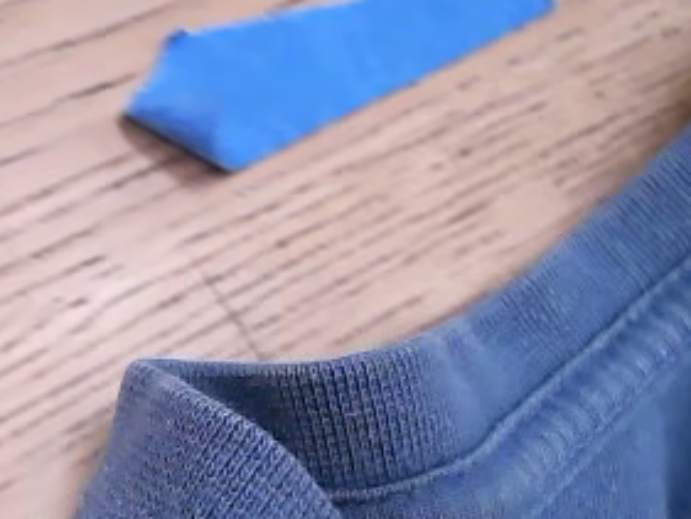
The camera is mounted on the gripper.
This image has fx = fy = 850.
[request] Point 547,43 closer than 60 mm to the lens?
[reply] no
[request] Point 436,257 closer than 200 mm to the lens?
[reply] yes
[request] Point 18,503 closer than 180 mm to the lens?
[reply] yes
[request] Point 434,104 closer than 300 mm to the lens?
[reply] yes
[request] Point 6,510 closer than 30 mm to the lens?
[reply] no
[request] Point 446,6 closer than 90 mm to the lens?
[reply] no
